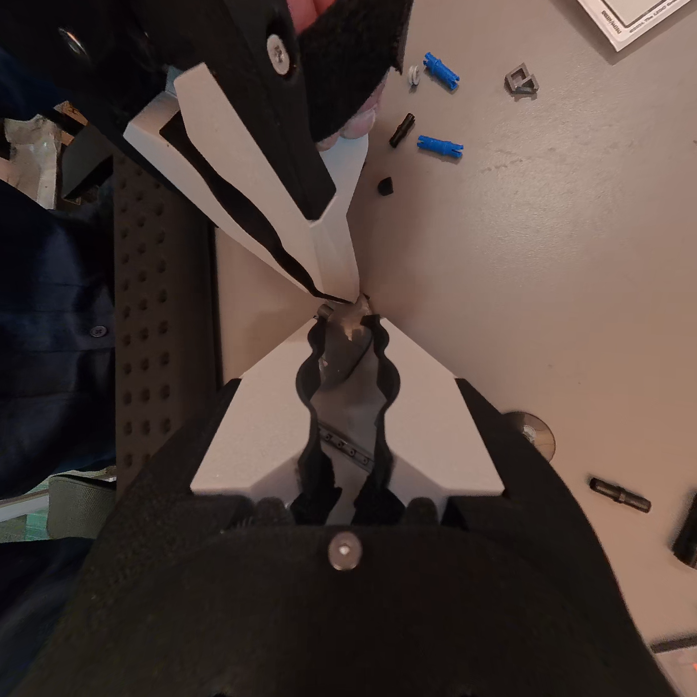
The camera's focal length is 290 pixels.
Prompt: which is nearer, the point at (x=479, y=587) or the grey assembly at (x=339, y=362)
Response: the point at (x=479, y=587)

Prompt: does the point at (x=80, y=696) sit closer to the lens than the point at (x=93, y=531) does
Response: yes

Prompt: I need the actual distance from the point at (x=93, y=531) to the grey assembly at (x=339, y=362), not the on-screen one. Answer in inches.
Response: 18.3 inches

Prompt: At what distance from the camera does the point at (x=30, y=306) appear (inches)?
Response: 10.9 inches

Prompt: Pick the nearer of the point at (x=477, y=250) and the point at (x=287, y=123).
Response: the point at (x=287, y=123)

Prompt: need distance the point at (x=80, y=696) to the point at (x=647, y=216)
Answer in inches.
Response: 7.5 inches

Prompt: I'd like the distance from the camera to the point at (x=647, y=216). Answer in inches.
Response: 4.4 inches

